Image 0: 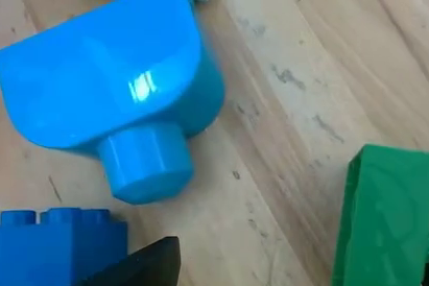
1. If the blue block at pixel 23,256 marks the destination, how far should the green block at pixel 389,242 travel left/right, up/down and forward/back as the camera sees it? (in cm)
10.0 centimetres left / 0.6 centimetres down / 1.3 centimetres forward
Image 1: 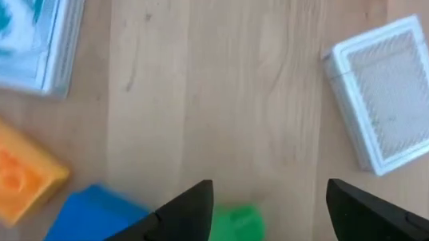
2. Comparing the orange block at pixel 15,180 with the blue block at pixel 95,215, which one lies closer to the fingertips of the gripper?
The blue block
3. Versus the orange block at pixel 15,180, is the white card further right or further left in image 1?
Right
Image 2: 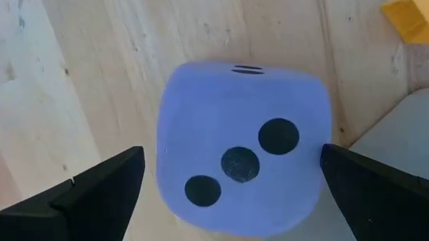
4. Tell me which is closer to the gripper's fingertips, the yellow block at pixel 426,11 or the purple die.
The purple die
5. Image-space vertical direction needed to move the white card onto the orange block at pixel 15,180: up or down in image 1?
Down
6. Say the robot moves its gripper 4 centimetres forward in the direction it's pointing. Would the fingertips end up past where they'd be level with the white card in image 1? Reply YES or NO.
NO
